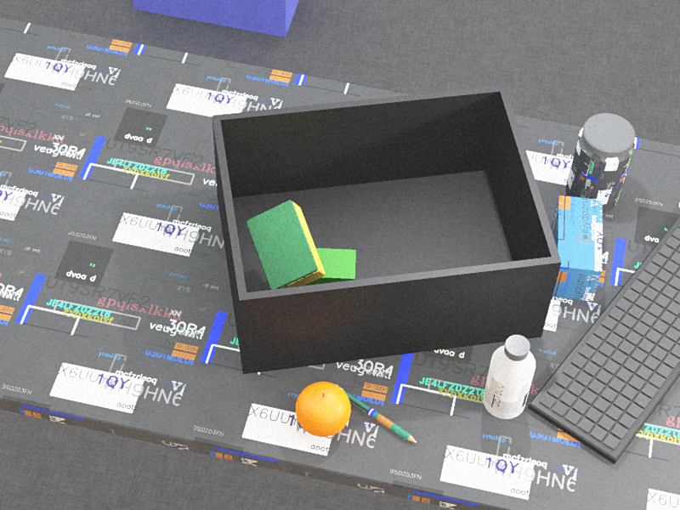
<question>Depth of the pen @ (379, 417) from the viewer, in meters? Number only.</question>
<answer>1.78</answer>
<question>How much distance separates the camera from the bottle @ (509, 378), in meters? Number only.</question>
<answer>1.72</answer>
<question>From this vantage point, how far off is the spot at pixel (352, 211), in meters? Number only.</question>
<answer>1.99</answer>
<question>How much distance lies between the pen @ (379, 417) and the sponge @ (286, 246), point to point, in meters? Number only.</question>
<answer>0.25</answer>
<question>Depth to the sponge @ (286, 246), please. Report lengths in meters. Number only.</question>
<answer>1.81</answer>
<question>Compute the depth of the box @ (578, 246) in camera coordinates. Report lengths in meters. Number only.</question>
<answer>1.87</answer>
